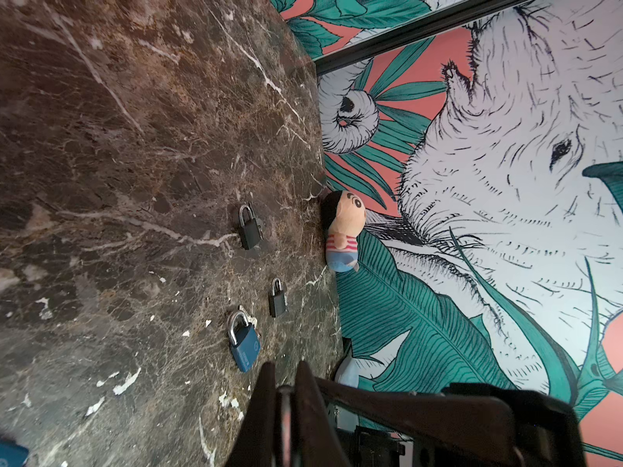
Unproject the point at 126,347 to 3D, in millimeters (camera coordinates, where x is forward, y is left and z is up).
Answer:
(181, 136, -78)

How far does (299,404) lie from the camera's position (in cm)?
7.3

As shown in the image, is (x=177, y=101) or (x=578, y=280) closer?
(x=177, y=101)

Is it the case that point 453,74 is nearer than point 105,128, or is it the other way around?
point 105,128

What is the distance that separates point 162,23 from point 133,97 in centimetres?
8.7

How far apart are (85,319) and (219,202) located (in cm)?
16.2

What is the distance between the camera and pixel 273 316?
372 mm

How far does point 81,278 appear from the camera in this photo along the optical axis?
156 mm

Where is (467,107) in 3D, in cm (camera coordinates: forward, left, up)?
(63.5, -35.2, 27.0)

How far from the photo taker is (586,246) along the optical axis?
0.589 meters

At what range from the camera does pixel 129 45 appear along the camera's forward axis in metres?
0.194

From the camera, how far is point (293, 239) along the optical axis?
468 mm

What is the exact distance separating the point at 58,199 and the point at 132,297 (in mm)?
80

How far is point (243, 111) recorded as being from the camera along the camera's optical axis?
1.128 feet

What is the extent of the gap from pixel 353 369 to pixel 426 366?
0.195 metres

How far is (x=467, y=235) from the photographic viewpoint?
0.659 metres

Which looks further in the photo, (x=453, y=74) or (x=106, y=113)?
(x=453, y=74)

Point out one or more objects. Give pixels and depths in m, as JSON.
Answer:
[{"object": "key", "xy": [284, 412], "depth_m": 0.073}]
